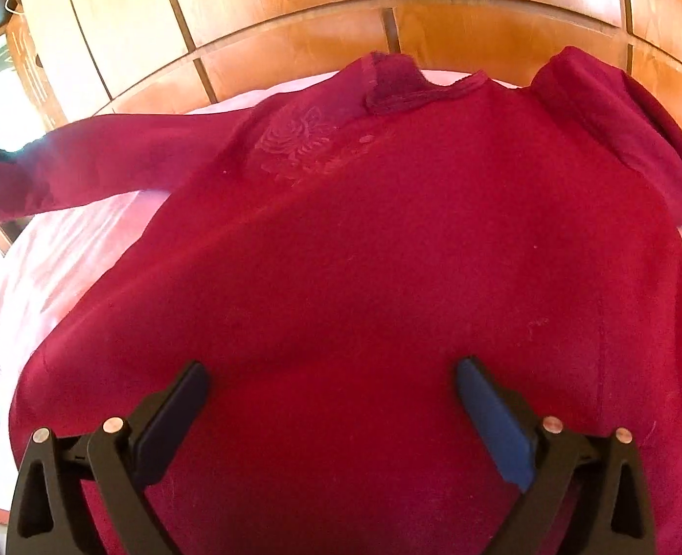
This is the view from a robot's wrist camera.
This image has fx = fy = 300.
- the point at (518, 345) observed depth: 0.102 m.
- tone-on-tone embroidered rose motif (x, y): (299, 144)
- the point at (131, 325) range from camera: 0.122 m.
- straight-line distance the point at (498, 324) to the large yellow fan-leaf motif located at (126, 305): Large yellow fan-leaf motif not found.
